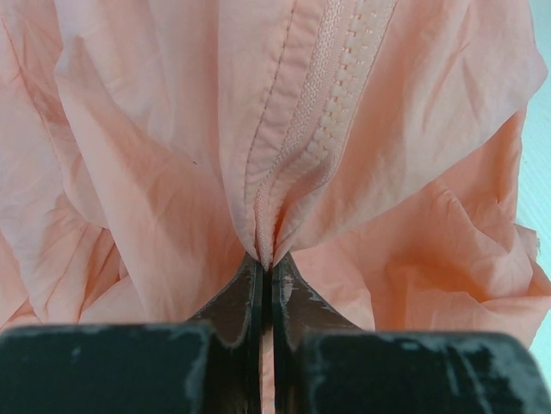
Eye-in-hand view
Weighing the point at 454,204 against the point at 281,290 for camera distance, the nearer is the point at 281,290.
Weighing the point at 105,253 against the point at 333,312 for camera distance, the nearer is the point at 333,312.
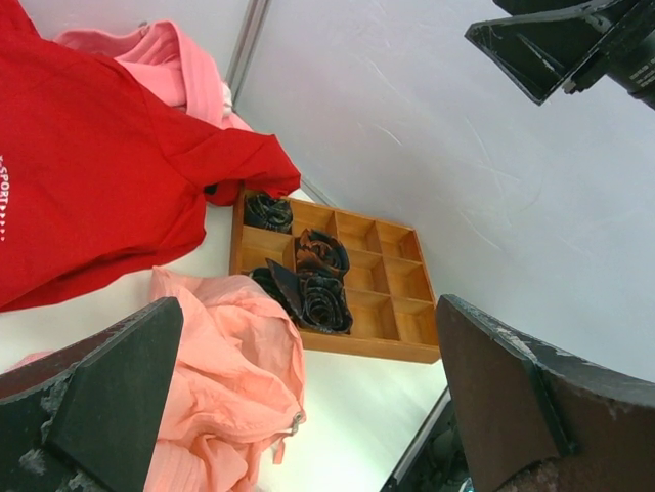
Weighing the point at 434,442 against the point at 174,152 for camera distance, the nearer is the point at 174,152.
Weighing the point at 267,345 against the point at 600,202 for camera distance, the nearer is the point at 267,345.
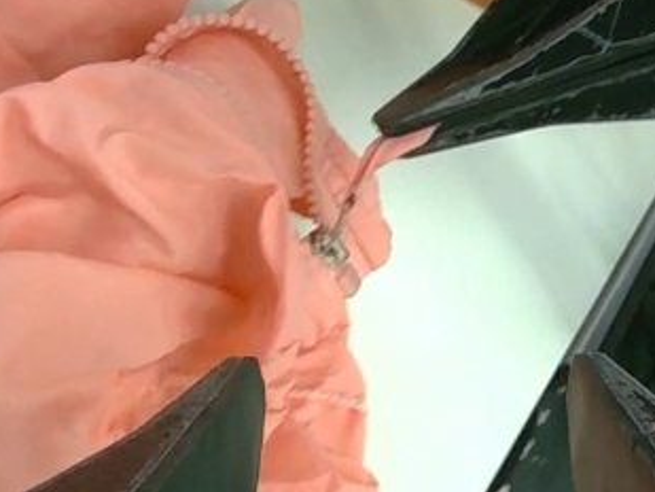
Weighing the point at 346,121 against the point at 501,51 for camera distance, the nearer is the point at 501,51.
Weighing the point at 437,406 against the point at 259,149 for camera distance, the nearer is the point at 259,149.
